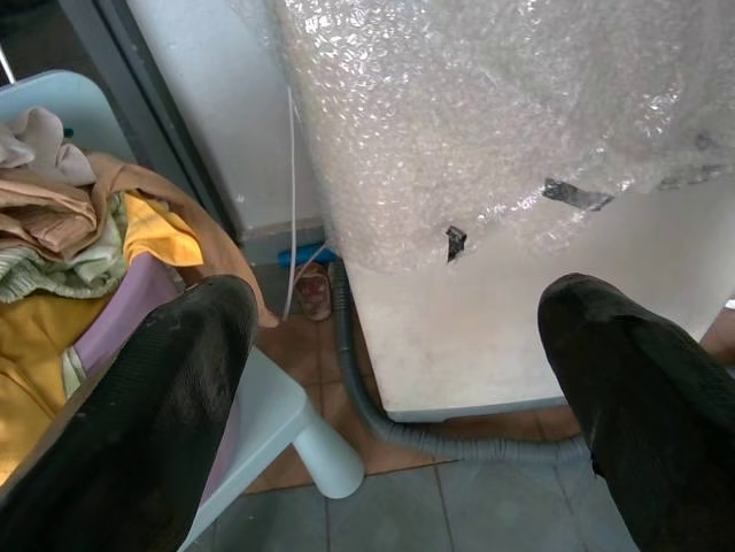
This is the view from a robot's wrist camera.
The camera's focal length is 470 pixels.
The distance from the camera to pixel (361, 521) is 31.8 inches.
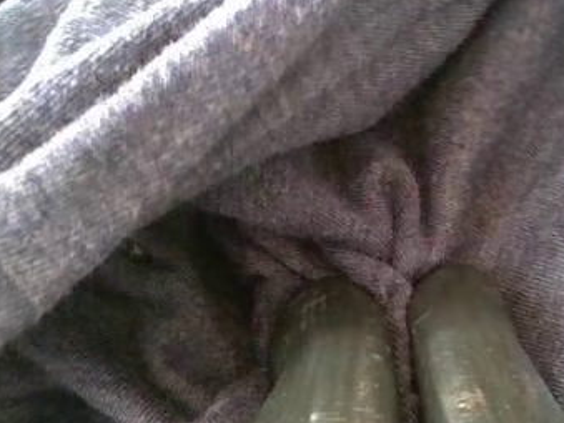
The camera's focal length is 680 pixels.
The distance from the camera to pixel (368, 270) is 3.7 inches.
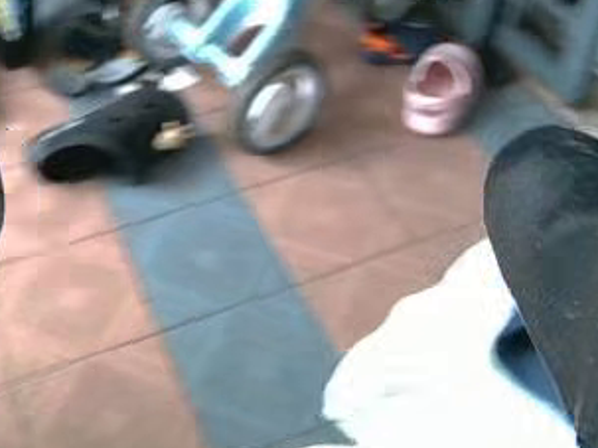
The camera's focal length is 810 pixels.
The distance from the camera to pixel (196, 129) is 49.5 inches.
